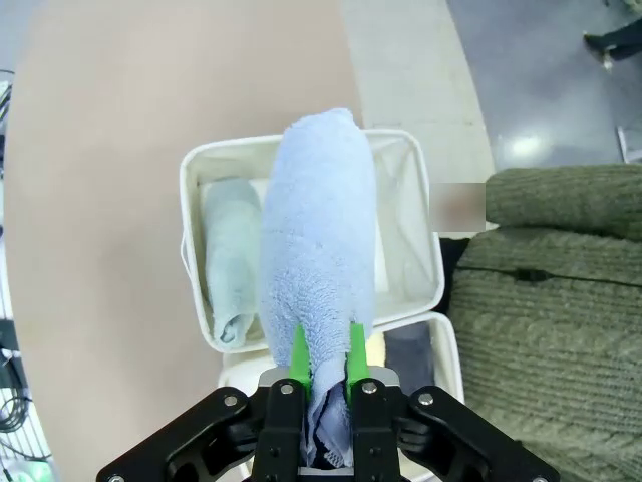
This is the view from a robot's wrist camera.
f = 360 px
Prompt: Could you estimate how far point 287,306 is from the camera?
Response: It's roughly 6.0 inches from the lens.

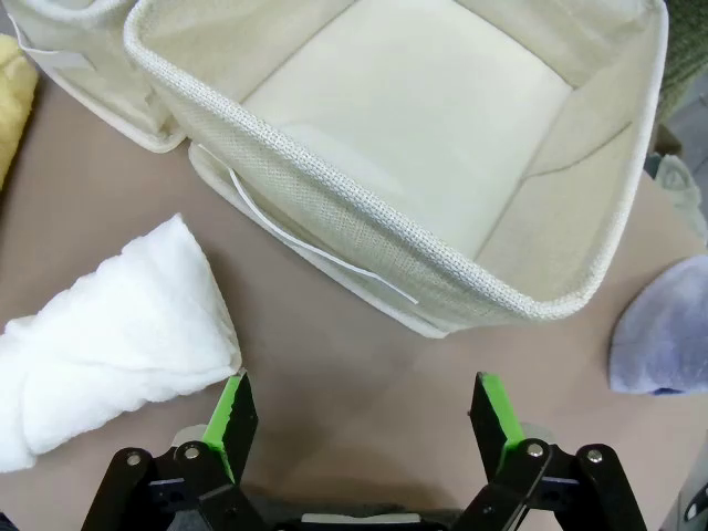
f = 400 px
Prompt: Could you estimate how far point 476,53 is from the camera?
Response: It's roughly 11.8 inches from the lens.

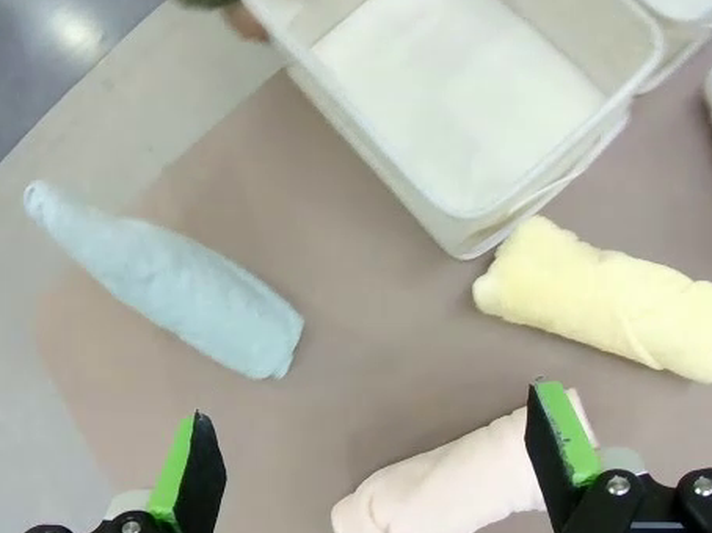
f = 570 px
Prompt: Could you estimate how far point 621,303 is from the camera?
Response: It's roughly 15.4 inches from the lens.

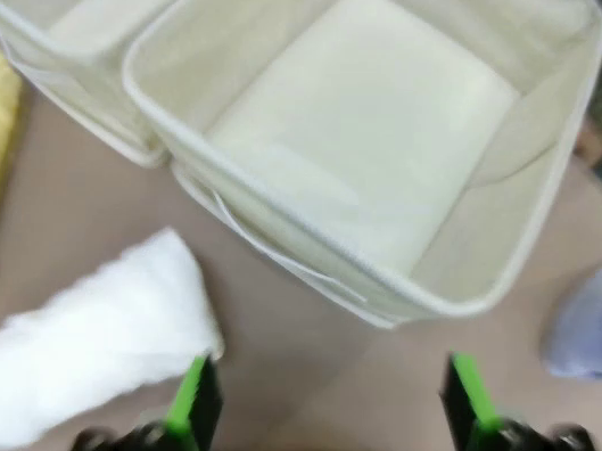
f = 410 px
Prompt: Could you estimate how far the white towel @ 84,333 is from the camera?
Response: It's roughly 8.4 inches from the lens.

